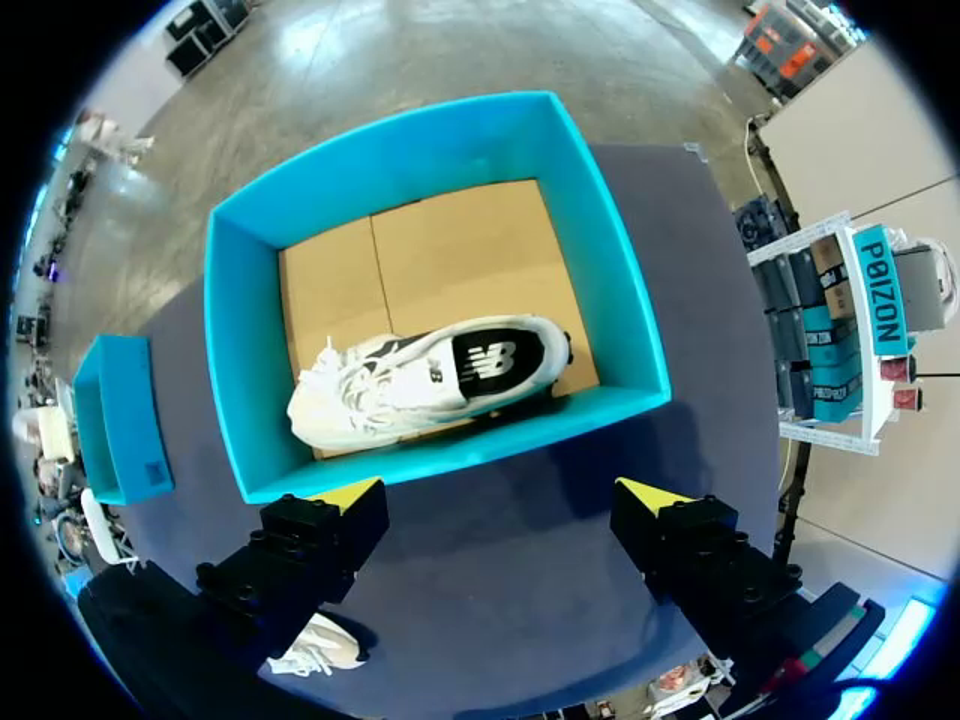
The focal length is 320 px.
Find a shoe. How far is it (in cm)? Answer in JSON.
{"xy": [368, 396], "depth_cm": 24.5}
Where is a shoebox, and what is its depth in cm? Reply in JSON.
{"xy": [411, 158], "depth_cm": 26.1}
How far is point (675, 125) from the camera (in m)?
1.124
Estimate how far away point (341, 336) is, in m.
0.335
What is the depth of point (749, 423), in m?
0.360
